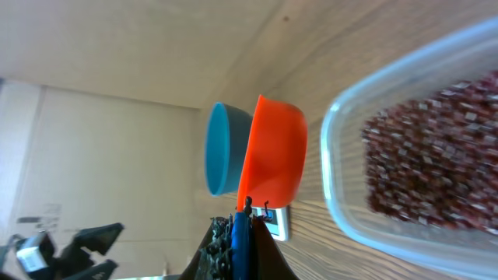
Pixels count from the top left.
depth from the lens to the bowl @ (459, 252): 127 mm.
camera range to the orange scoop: 121 mm.
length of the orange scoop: 52 mm.
